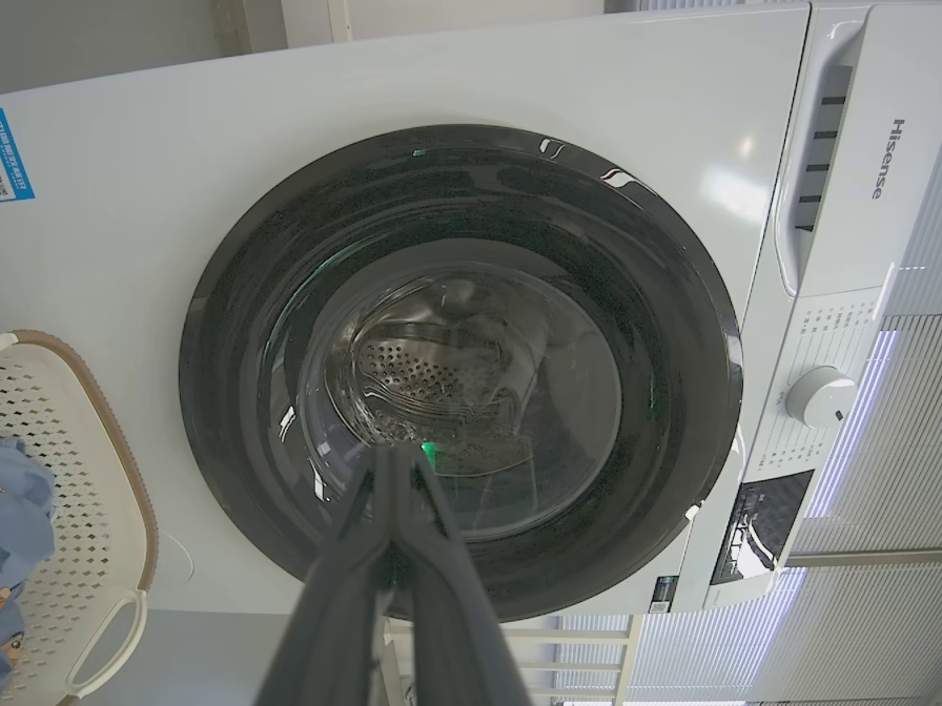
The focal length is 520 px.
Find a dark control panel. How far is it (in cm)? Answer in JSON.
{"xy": [760, 525], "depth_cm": 52.4}
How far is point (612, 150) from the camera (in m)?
0.347
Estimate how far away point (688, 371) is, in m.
0.406
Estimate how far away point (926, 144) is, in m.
0.343
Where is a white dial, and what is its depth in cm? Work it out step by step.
Position in the image: (821, 396)
Endpoints: (803, 423), (838, 370)
Apparent size = sqrt((838 - 803)**2 + (423 - 370)**2) = 64 px
Real size ~ 5.2 cm
Distance from the camera = focal length * real size / apparent size = 520 * 5.2 / 64 = 42.2 cm
